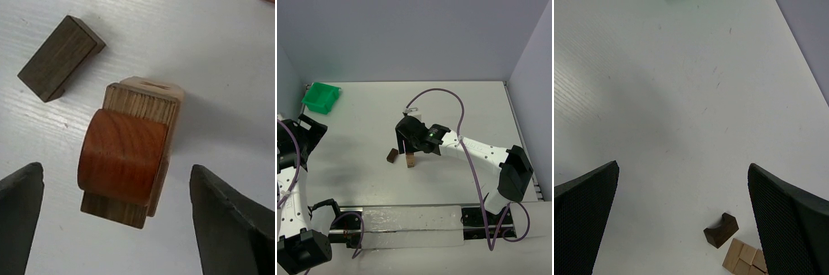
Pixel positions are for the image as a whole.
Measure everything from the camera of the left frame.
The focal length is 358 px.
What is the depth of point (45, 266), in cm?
32.6
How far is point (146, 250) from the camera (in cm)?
30.8
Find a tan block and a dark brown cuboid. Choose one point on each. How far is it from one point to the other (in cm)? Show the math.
Tan block: pixel (143, 99), depth ≈ 14.7 cm
Dark brown cuboid: pixel (62, 59), depth ≈ 25.7 cm
Offset across the image ≈ 6.6 cm
Depth offset = 25.7 - 14.7 = 11.0 cm
Straight-line distance = sqrt(offset across the image^2 + depth offset^2) = sqrt(6.6^2 + 11.0^2) = 12.8 cm
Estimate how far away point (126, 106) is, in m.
0.148
